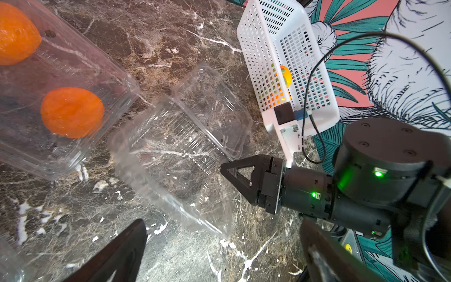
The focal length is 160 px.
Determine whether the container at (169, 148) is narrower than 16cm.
no
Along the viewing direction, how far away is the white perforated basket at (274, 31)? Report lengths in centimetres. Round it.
52cm
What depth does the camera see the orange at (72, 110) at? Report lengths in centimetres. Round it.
17cm
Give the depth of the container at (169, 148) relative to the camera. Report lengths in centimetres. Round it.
27cm
